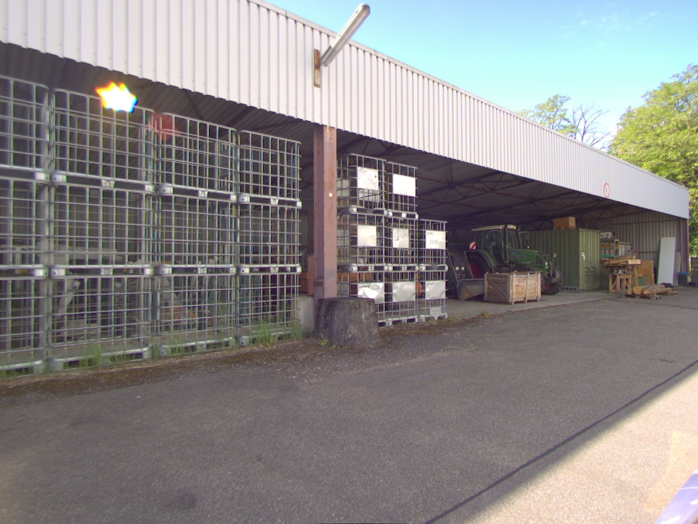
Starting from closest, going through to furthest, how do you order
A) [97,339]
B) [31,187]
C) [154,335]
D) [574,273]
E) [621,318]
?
[31,187] → [97,339] → [154,335] → [621,318] → [574,273]

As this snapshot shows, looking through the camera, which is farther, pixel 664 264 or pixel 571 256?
pixel 664 264

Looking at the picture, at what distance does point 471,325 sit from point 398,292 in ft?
5.92

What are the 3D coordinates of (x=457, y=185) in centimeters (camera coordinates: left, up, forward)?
(-538, 364, 2115)

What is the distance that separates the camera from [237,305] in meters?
8.28

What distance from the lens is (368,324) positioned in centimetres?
733

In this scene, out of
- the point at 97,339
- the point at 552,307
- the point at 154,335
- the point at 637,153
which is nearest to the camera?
the point at 97,339

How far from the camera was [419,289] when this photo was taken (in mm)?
9843

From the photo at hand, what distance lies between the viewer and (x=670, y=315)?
1104 centimetres

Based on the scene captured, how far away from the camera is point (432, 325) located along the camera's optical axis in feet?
30.7

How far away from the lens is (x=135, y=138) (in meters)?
6.09

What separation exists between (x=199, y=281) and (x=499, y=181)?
16.7 metres

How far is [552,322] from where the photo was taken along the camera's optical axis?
9.93 metres

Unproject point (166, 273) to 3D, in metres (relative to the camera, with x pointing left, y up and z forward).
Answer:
(3.06, -0.18, 7.37)

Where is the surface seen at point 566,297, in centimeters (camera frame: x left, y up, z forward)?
(-820, -129, 1611)

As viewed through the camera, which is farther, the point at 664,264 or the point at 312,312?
the point at 664,264

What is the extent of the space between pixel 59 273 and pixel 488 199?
73.5ft

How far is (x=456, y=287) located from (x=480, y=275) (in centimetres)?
312

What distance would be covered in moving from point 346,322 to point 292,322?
1070 millimetres

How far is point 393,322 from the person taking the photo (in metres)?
9.80

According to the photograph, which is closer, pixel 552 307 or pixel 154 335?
pixel 154 335

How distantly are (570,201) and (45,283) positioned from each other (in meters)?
28.4

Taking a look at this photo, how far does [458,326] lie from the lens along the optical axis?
9.34 metres
